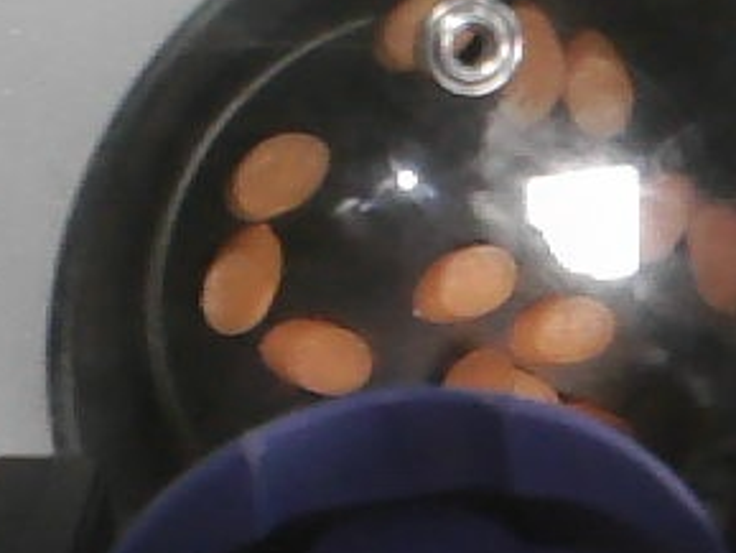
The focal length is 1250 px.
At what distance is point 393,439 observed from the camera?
0.097 m

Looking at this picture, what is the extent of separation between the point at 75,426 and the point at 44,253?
9.6cm

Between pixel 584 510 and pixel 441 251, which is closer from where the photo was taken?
pixel 584 510

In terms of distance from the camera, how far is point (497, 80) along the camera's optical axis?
29.8 cm

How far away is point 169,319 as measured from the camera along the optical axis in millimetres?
298

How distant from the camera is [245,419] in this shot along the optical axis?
0.301 m

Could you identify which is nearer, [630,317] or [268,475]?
[268,475]

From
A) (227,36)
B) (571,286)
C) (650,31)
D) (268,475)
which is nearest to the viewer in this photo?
(268,475)

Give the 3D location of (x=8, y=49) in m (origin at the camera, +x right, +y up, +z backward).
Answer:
(-0.082, 0.052, -0.291)

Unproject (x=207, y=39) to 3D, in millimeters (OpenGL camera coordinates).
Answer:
(-30, 44, -233)

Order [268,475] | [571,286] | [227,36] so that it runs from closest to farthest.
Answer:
[268,475] → [227,36] → [571,286]

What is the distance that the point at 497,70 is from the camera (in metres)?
0.297

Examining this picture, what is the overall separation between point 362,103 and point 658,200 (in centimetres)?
7.7

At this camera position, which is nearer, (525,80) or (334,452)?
(334,452)

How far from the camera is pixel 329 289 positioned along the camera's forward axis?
0.985 ft

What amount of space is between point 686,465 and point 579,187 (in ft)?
0.234

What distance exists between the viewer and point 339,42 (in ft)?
0.966

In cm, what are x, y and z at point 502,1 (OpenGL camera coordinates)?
(3.2, 6.5, -29.4)

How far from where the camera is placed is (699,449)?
0.296m

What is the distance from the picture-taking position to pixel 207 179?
0.971 ft

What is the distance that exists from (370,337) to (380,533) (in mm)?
203

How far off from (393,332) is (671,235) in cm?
7.3
